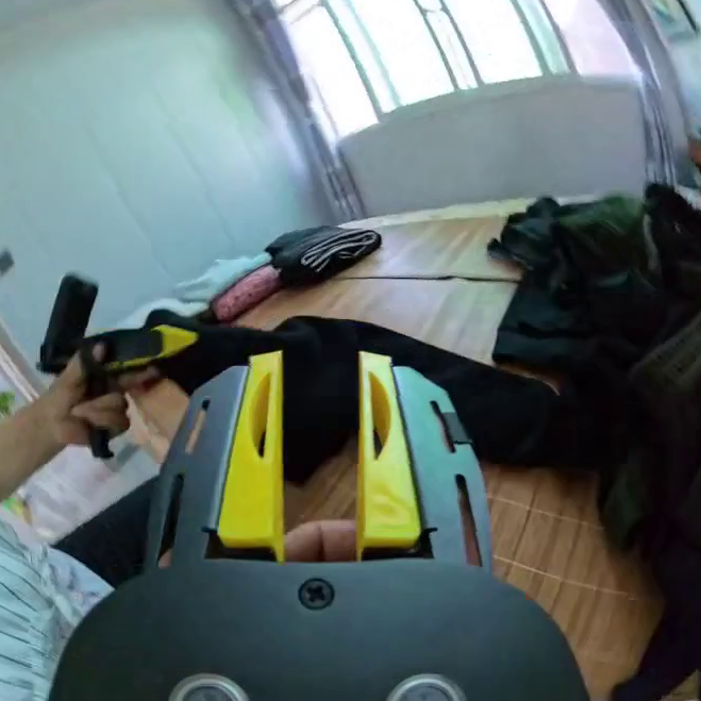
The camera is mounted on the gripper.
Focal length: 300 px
1. So which is further, pixel (x=438, y=254) or pixel (x=316, y=135)? Return JSON.
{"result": "pixel (x=316, y=135)"}
2. So which is further, pixel (x=465, y=144) or pixel (x=556, y=294)? Return JSON.
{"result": "pixel (x=465, y=144)"}
3. So which is further, pixel (x=288, y=309) or pixel (x=237, y=229)? Return JSON.
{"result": "pixel (x=237, y=229)"}
4. How far off is pixel (x=465, y=144) from pixel (x=438, y=254), in centimeters? Return JSON.
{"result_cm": 163.8}
5. If you measured straight from pixel (x=237, y=229) to pixel (x=578, y=424) with a ruler, what would you get, in centimeters? Return JSON.
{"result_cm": 261.0}
6. Estimate the camera's range to pixel (x=578, y=424). [centimeters] Return JSON.
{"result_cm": 33.8}
7. Tell me the distance between pixel (x=316, y=135) and pixel (x=288, y=309). [centimeters] Return JSON.
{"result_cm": 246.8}
